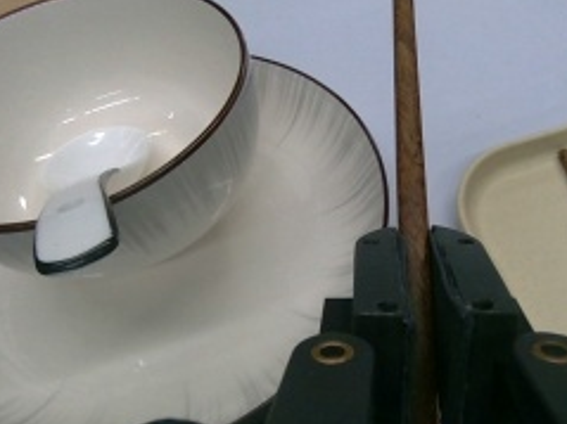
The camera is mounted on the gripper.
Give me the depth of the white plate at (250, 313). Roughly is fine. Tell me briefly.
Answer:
19 cm, roughly.
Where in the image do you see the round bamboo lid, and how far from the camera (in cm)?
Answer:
This photo doesn't show any round bamboo lid.
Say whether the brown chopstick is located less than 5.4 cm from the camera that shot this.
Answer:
nope
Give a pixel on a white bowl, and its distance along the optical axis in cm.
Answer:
(60, 112), 22 cm
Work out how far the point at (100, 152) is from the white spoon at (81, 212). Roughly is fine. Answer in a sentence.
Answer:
That's roughly 10 cm.
